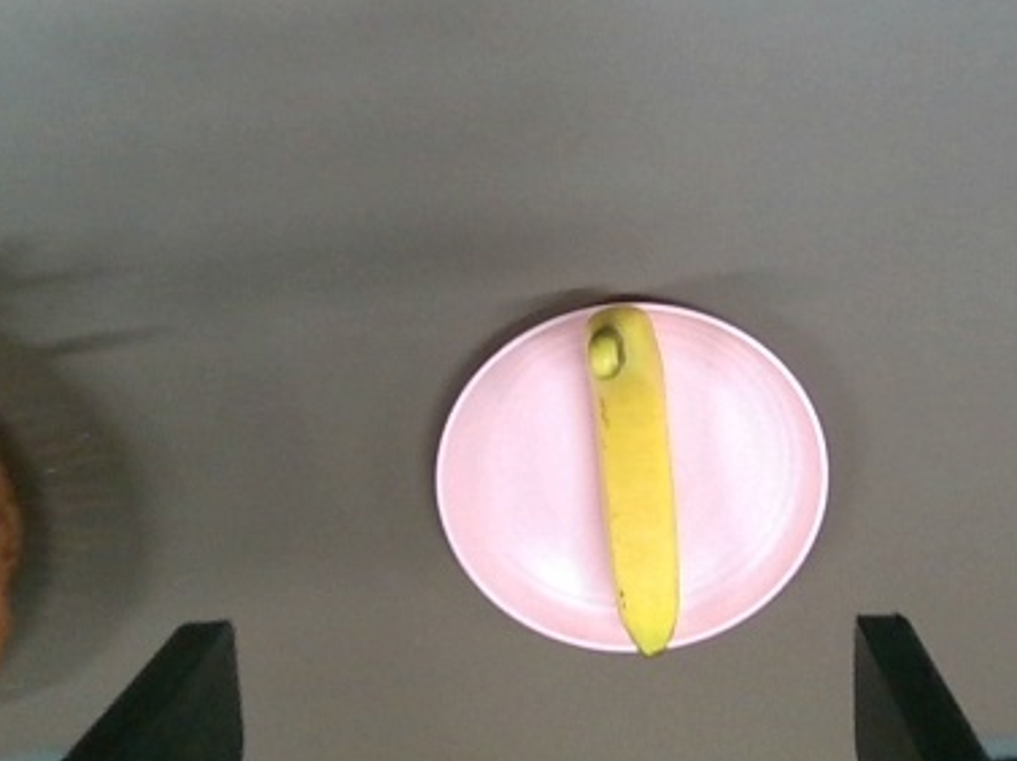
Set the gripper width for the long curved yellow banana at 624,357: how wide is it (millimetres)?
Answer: ~33 millimetres.
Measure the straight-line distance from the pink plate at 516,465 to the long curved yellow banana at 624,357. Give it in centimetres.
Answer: ~9.8 centimetres.
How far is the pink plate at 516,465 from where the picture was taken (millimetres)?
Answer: ~545 millimetres.
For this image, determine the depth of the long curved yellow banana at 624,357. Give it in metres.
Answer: ~0.492 metres.
